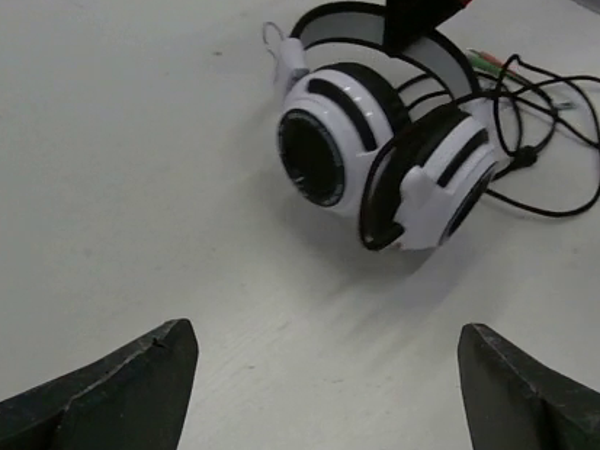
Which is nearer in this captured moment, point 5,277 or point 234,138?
point 5,277

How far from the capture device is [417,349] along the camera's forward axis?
1.239ft

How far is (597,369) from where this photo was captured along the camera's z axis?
0.373 m

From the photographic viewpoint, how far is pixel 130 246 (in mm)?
421

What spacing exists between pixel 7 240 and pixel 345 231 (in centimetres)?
24.2

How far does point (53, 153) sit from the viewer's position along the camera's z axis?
1.561ft

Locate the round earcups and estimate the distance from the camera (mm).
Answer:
(327,150), 338 mm

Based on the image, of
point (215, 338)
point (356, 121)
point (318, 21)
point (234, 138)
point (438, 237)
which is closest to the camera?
point (356, 121)

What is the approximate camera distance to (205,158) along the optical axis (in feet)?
1.578

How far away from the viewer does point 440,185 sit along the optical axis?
32.9cm

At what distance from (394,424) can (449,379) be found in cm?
5.0

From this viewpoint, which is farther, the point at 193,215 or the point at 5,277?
the point at 193,215

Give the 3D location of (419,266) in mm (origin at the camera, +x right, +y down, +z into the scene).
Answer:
(90, 31, 422)

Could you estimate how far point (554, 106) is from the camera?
1.808 feet

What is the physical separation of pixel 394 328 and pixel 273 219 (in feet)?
0.415

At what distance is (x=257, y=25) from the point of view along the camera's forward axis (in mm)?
607

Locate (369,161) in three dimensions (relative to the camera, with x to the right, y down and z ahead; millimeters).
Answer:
(40, -36, 329)

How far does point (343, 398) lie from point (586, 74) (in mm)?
453
